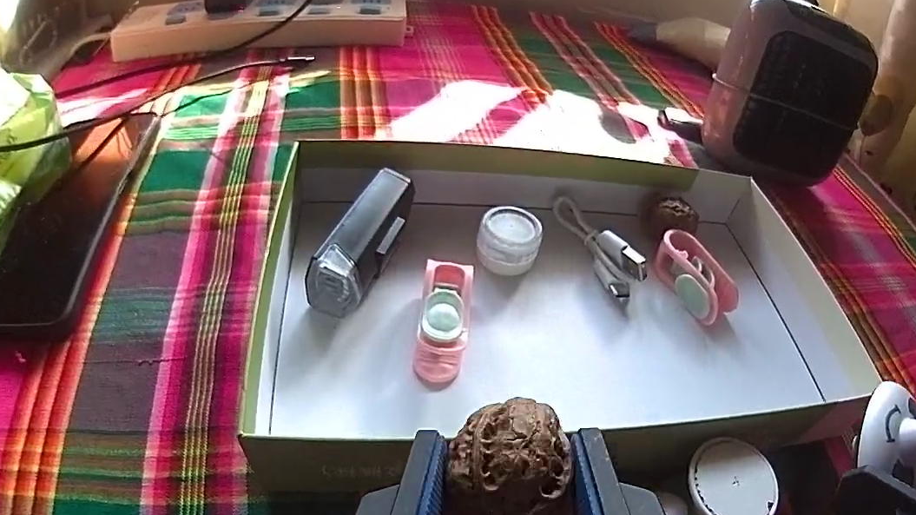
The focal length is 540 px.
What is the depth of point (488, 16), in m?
0.478
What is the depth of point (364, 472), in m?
0.145
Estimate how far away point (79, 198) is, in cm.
20.4
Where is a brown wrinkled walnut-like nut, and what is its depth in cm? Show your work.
Pixel: (509, 457)
Opposite edges: (449, 463), (571, 463)
Apparent span = 571 − 449 = 122 px
Actual span ≈ 2.6 cm
Depth = focal length × actual span / apparent span = 540 × 2.6 / 122 = 11.5 cm
